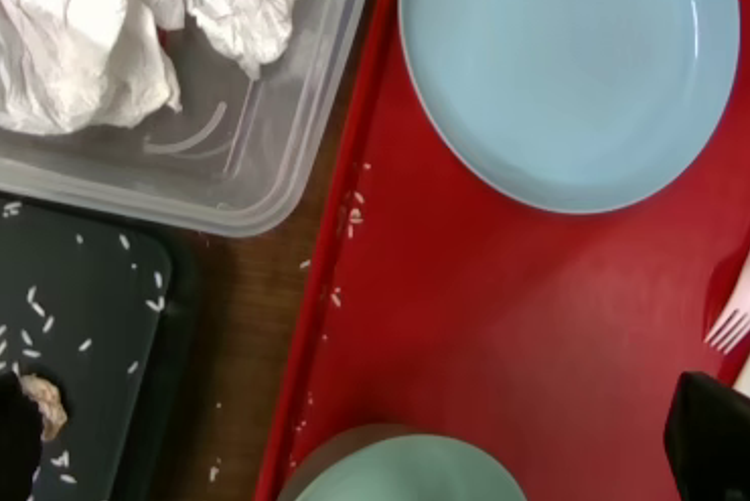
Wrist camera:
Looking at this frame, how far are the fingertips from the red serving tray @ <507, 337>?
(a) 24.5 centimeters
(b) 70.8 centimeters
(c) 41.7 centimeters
(a) 24.5 centimeters
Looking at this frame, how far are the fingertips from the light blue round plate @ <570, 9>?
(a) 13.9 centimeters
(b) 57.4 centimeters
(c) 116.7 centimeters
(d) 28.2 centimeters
(d) 28.2 centimeters
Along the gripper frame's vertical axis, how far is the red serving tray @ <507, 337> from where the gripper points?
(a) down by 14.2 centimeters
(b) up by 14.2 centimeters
(a) down by 14.2 centimeters
